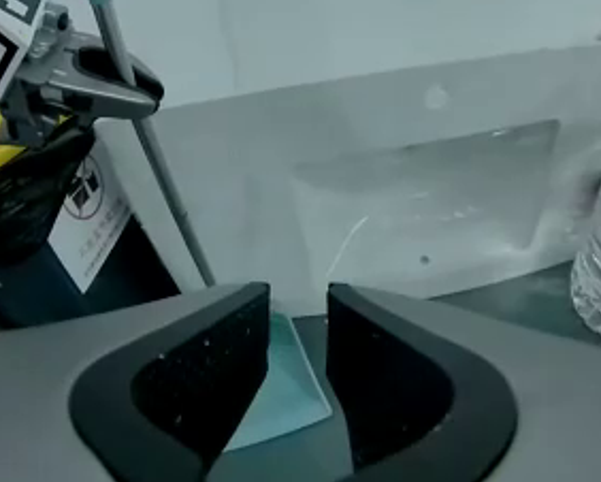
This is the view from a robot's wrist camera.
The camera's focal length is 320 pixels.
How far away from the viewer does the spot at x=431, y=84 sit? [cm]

36.8 cm, roughly.

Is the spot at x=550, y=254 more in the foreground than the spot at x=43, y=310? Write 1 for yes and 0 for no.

0

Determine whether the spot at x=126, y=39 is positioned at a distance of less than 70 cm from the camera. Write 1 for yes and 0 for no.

1

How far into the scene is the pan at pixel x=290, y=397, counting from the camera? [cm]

The depth is 61.8 cm.

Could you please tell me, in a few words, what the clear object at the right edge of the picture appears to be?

A clear plastic bottle

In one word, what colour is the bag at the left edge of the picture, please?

Black

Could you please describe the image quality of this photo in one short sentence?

The photo is somewhat blurry and has a cool, bluish-green tint.

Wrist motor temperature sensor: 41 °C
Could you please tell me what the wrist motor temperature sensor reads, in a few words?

41 °C

